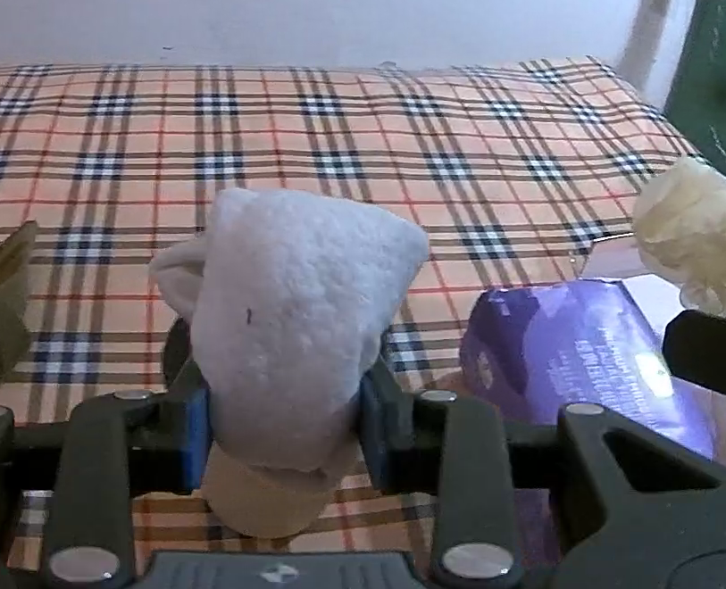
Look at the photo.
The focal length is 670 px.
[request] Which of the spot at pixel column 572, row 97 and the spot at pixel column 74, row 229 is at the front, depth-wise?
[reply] The spot at pixel column 74, row 229 is the nearer one.
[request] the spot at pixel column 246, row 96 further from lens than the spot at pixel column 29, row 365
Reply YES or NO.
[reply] YES.
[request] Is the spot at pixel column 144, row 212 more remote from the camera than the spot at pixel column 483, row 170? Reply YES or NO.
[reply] NO.
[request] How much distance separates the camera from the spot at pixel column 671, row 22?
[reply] 116.4 centimetres or so.
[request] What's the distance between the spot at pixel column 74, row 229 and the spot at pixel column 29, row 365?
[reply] About 12.1 centimetres apart.
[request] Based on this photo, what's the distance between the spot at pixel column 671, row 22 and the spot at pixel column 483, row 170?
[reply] Looks like 90.3 centimetres.
